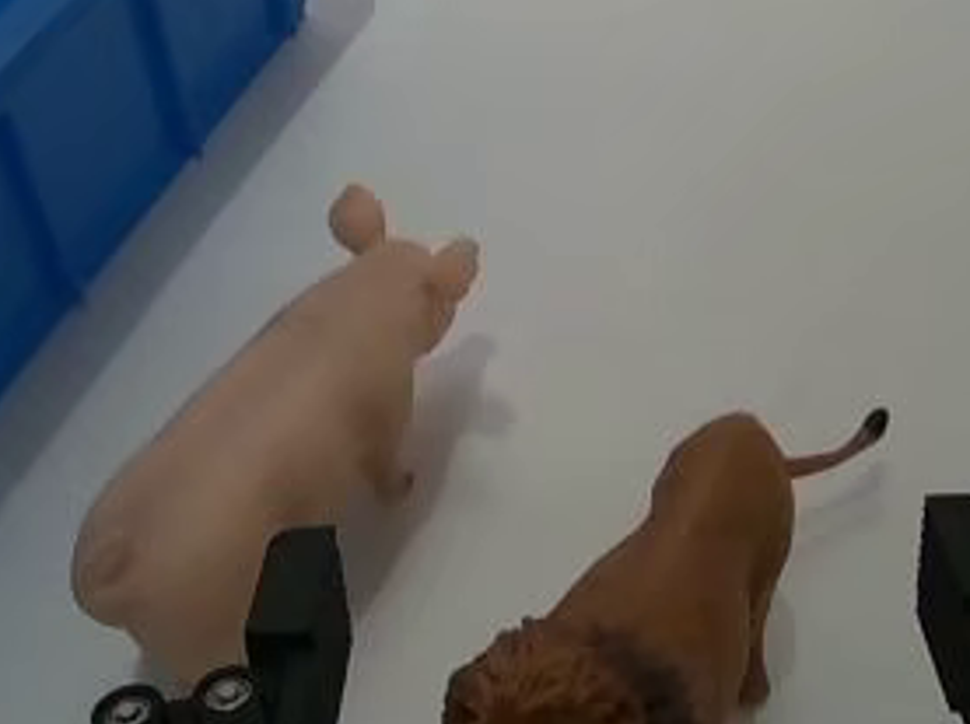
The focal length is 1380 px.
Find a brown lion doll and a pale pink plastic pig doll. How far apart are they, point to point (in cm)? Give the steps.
Brown lion doll: pixel (586, 722), depth ≈ 16.4 cm
Pale pink plastic pig doll: pixel (267, 452), depth ≈ 20.7 cm
Gap across the image ≈ 5.4 cm
Depth gap = 20.7 - 16.4 = 4.3 cm
Distance = sqrt(gap across the image^2 + depth gap^2) = sqrt(5.4^2 + 4.3^2) = 6.9 cm
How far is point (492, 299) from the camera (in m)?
0.292
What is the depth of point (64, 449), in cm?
26.0
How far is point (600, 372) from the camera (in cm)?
27.9
